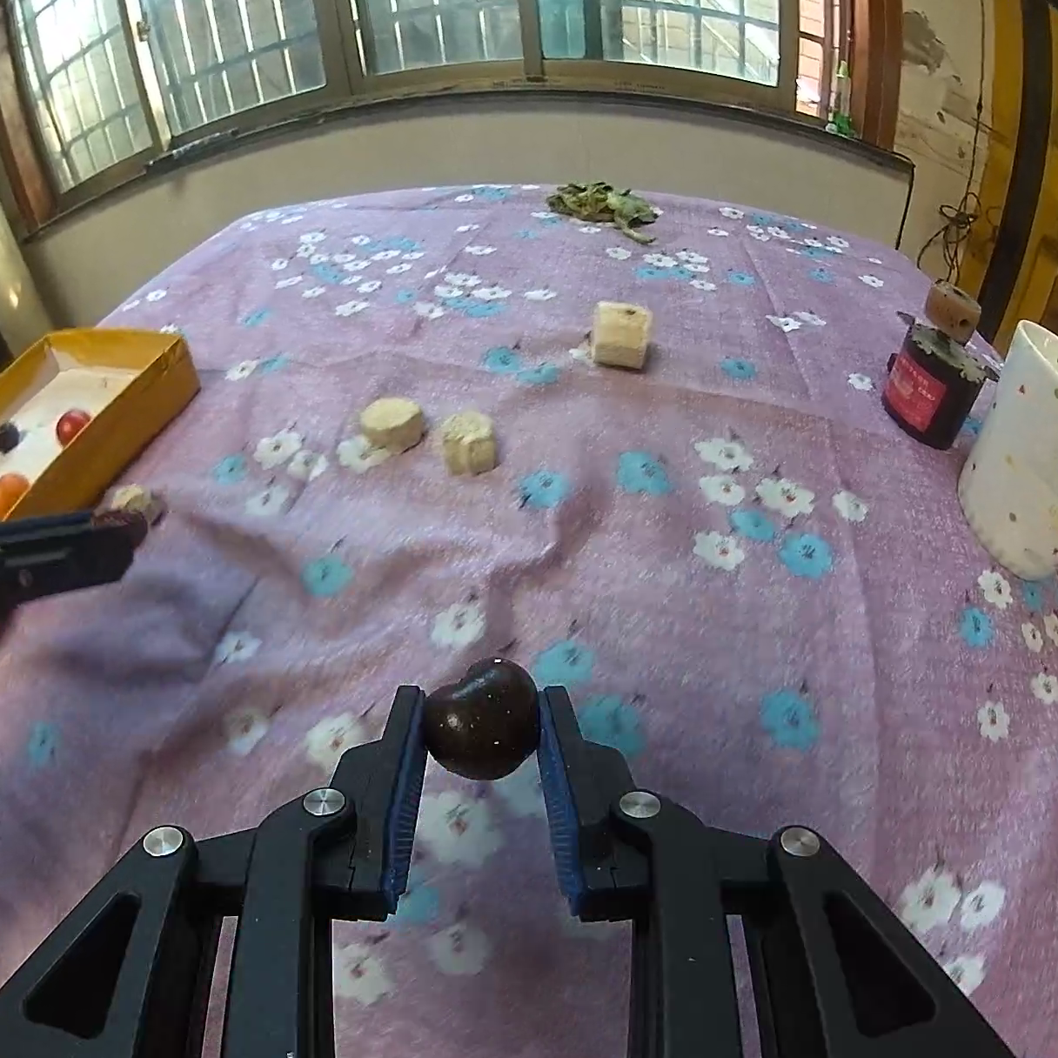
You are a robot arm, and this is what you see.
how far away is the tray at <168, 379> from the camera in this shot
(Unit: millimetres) 277 mm
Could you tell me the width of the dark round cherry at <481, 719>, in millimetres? 28 mm
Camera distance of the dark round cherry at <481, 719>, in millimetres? 110 mm
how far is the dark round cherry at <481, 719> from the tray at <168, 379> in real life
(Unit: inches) 11.5 in
